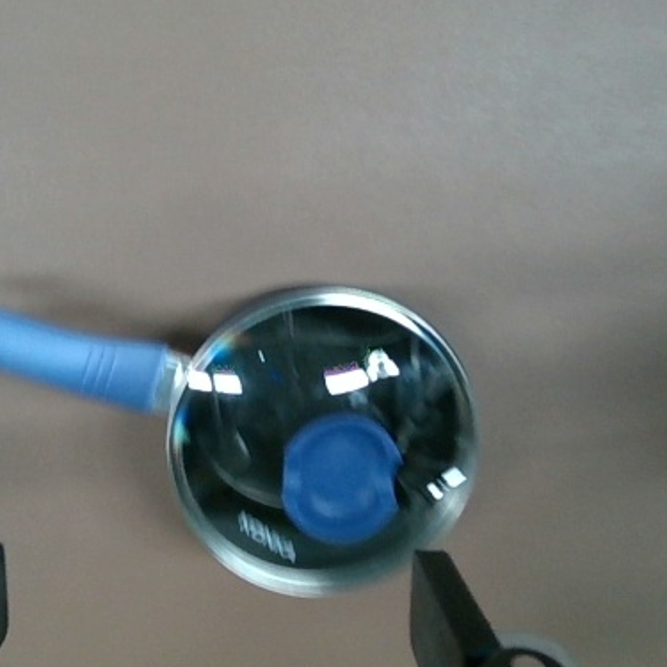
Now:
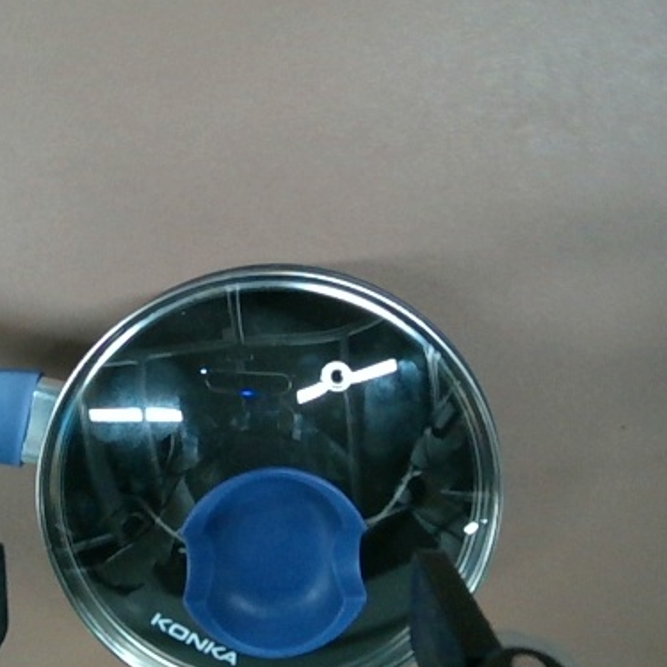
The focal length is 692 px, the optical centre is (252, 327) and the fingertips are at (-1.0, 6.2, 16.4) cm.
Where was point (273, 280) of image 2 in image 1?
[344, 300]
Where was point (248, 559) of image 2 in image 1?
[324, 474]
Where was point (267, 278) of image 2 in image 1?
[340, 298]
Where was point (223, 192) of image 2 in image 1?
[288, 229]
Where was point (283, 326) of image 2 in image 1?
[346, 330]
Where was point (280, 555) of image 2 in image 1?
[345, 473]
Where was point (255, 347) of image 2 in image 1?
[326, 342]
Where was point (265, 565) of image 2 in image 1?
[335, 479]
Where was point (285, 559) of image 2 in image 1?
[348, 475]
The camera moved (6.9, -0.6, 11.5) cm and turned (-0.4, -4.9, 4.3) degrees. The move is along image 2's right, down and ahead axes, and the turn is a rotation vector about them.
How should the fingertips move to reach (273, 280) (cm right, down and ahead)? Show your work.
Match in image 1: (344, 300)
Lens distortion: small
With the camera's turn undone = (344, 300) rotated by (0.4, 4.9, -4.3) degrees = (403, 286)
Shift in x = 403 - 273 = 130 px
Pixels from centre = 403 - 252 = 151 px
Depth = (focal length * move right - pixels from centre * move ahead) / shift = (692 * 6.9 - 151 * 11.5) / 130 = (4774.8 - 1736.5) / 130 = 3038.3 / 130 = 23.4 cm
Right of the camera = (x - centre x) * depth / focal length = (273 - 252) * 23.4 / 692 = 0.7 cm
Down from the camera = (y - centre y) * depth / focal length = (280 - 327) * 23.4 / 692 = -1.6 cm
From the fingertips = (right, down, depth) - fingertips = (0.7, -1.6, 23.4) - (-1.0, 6.2, 16.4) = (1.7, -7.8, 7.0) cm
Between the fingers? no
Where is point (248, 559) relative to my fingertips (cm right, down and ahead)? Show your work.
Match in image 1: (324, 474)
Lens distortion: small
With the camera's turn undone = (324, 474) rotated by (0.4, 4.9, -4.3) degrees = (395, 463)
Shift in x = 395 - 248 = 147 px
Pixels from centre = 395 - 252 = 143 px
Depth = (focal length * move right - pixels from centre * move ahead) / shift = (692 * 6.9 - 143 * 11.5) / 147 = (4774.8 - 1644.5) / 147 = 3130.3 / 147 = 21.3 cm
Right of the camera = (x - centre x) * depth / focal length = (248 - 252) * 21.3 / 692 = -0.1 cm
Down from the camera = (y - centre y) * depth / focal length = (559 - 327) * 21.3 / 692 = 7.1 cm
From the fingertips = (right, down, depth) - fingertips = (-0.1, 7.1, 21.3) - (-1.0, 6.2, 16.4) = (0.9, 0.9, 4.9) cm
Between the fingers? no
